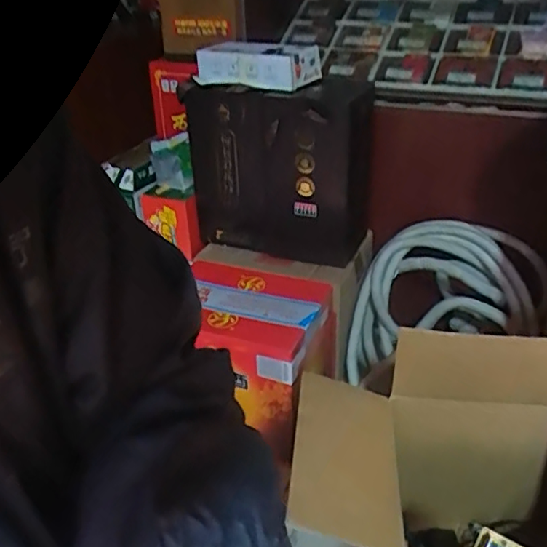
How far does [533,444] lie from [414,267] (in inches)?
17.18

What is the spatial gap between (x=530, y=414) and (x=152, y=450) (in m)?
0.771

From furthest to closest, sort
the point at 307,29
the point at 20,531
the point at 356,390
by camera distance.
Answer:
1. the point at 307,29
2. the point at 356,390
3. the point at 20,531

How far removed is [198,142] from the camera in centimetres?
122.6

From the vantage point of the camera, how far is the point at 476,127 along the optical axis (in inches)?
44.19

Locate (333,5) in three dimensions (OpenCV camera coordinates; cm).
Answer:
(13.7, -61.1, 132.6)

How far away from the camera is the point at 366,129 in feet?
3.851

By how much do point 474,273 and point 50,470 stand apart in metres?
1.076

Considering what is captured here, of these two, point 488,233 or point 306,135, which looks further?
point 488,233

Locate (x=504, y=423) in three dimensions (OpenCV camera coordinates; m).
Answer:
(0.355, 0.231, 0.894)

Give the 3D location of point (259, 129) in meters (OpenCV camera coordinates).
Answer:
(-0.028, -0.281, 1.139)

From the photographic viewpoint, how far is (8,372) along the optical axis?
237 mm

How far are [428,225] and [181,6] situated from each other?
2.394 feet

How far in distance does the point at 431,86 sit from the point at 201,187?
20.26 inches

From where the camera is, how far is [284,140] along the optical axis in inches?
44.10

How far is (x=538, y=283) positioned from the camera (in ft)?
3.871

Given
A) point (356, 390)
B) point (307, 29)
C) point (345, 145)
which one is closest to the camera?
point (356, 390)

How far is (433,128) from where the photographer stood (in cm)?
117.2

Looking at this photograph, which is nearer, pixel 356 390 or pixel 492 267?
pixel 356 390

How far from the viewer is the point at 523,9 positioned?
3.721 feet

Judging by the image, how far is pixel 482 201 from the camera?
1202 mm

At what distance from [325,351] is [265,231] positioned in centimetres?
28.3
